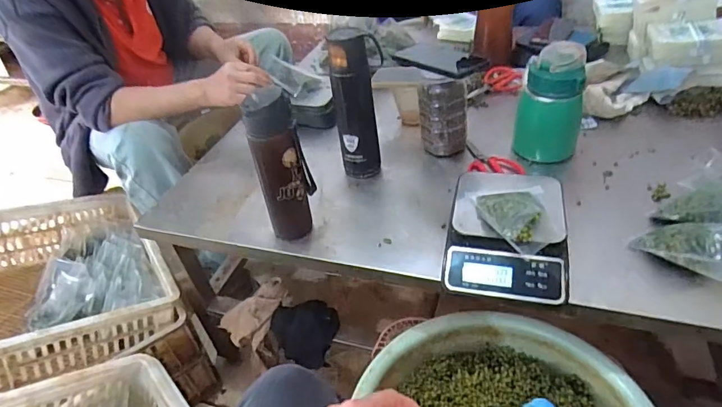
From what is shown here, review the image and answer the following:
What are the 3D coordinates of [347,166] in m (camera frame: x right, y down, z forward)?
(-0.025, -0.067, 0.809)

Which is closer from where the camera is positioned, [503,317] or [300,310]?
[503,317]

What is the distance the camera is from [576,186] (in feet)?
2.371

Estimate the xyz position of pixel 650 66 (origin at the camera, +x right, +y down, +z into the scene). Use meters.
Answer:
(0.608, -0.289, 0.947)

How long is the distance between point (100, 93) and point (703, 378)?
132.6 centimetres

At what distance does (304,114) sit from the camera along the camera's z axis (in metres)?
0.972

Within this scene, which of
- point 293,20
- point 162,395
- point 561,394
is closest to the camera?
point 561,394

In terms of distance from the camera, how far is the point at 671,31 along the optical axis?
916 mm

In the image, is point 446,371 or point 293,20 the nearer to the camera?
point 446,371

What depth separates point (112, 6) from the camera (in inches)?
38.41

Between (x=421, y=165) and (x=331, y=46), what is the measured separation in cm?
26.8

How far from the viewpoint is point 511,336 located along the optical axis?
688mm

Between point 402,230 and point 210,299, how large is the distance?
1.495 feet

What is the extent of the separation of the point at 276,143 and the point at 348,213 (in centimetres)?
19.1

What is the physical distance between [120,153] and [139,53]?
0.998 feet

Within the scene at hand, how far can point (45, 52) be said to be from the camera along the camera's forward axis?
87.2 centimetres

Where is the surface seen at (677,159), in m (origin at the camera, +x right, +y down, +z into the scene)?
(0.516, -0.071, 0.734)

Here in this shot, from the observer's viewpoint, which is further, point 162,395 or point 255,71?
point 255,71

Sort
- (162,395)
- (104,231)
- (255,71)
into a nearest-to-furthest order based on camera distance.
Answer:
(162,395) → (255,71) → (104,231)

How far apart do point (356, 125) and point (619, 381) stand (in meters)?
0.530

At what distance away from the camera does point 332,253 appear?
0.672 meters

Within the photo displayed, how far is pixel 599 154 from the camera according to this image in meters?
0.778

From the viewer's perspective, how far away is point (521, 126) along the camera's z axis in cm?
79.3
